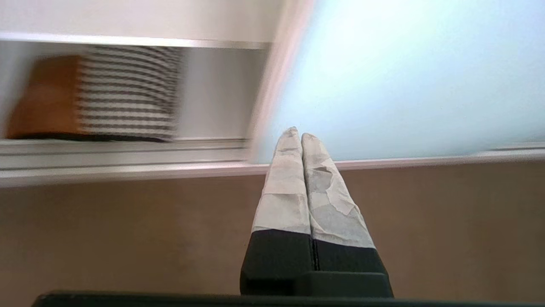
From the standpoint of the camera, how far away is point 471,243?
1057mm

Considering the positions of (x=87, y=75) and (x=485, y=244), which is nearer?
(x=87, y=75)

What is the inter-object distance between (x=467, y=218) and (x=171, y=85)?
1195mm

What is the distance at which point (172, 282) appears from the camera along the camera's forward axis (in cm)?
81.0

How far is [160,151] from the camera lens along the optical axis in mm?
840

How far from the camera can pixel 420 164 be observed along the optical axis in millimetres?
1114

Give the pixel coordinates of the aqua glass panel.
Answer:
(404, 77)

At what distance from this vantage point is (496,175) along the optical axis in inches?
45.98

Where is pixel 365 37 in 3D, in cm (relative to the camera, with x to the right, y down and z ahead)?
(11.1, -14.0, 33.1)

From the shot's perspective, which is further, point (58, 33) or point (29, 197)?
point (29, 197)

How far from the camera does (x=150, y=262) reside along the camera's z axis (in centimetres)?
81.4

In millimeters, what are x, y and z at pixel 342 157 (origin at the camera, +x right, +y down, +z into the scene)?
(220, 12, 889)

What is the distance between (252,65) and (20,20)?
653mm

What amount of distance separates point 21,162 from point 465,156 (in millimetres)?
1550

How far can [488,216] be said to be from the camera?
3.619ft

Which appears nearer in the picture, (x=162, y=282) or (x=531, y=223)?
(x=162, y=282)

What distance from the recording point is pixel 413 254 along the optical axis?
1006mm

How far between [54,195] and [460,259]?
1.41 m
